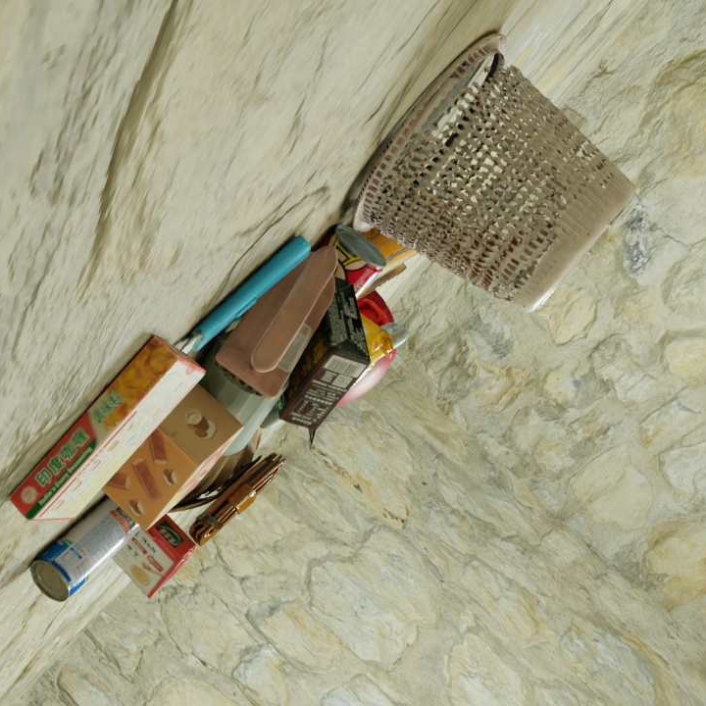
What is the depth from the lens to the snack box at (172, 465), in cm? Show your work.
Opposite edges: (221, 405), (125, 513)
Actual size across the line of sight ≈ 12.9 cm
Apparent size = √((221 - 125)² + (513 - 405)²) = 144 px
Focal length ≈ 900 px
Depth = focal length · actual size / apparent size = 900 · 12.9 / 144 = 80.6 cm
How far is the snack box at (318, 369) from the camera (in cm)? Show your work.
Opposite edges: (349, 282), (284, 421)
Actual size across the line of sight ≈ 14.9 cm
Apparent size = √((349 - 284)² + (421 - 282)²) = 153 px
Depth = focal length · actual size / apparent size = 900 · 14.9 / 153 = 87.6 cm
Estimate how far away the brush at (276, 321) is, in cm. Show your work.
Opposite edges: (332, 246), (242, 381)
Actual size across the line of sight ≈ 14.3 cm
Apparent size = √((332 - 242)² + (381 - 246)²) = 162 px
Depth = focal length · actual size / apparent size = 900 · 14.3 / 162 = 79.4 cm
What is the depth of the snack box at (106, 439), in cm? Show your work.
Opposite edges: (179, 351), (28, 519)
Actual size across the line of sight ≈ 16.6 cm
Apparent size = √((179 - 28)² + (519 - 351)²) = 226 px
Depth = focal length · actual size / apparent size = 900 · 16.6 / 226 = 66.1 cm
